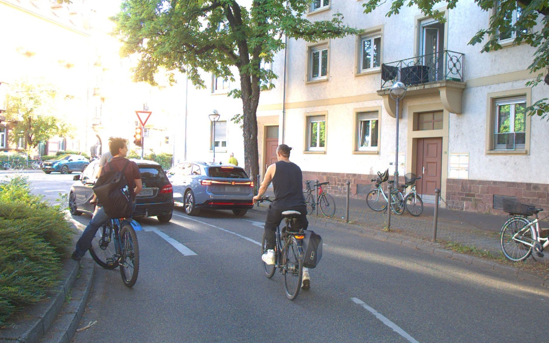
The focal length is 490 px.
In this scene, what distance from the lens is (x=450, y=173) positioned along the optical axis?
16526mm

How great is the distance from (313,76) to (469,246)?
15.0 m

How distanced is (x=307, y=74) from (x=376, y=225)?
11795mm

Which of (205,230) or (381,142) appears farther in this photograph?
(381,142)

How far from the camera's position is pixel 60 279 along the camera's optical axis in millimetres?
5002

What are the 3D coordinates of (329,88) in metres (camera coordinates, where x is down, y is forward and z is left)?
(-3.45, 21.56, -2.41)

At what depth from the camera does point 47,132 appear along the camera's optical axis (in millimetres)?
47389

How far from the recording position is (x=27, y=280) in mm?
4395

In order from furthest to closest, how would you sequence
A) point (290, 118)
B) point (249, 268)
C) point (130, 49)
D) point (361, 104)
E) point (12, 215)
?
point (290, 118) → point (361, 104) → point (130, 49) → point (249, 268) → point (12, 215)

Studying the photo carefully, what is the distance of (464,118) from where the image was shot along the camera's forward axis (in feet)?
52.6

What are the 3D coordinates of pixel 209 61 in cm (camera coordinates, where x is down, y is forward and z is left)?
(-466, 2177, 289)

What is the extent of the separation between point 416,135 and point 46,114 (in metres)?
40.4

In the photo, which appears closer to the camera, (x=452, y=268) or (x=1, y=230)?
(x=1, y=230)

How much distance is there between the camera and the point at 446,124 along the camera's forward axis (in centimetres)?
1664

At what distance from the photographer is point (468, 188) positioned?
51.8 feet

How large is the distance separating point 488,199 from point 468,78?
3758 mm

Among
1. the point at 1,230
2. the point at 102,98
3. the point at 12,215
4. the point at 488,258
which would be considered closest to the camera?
the point at 1,230

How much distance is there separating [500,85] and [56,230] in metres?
13.3

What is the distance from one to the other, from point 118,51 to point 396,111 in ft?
38.7

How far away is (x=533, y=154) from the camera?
13.8 metres

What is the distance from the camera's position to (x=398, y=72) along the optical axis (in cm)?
1851

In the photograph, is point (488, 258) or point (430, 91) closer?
point (488, 258)

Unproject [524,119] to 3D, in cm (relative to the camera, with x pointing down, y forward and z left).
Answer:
(-144, 1438, -728)
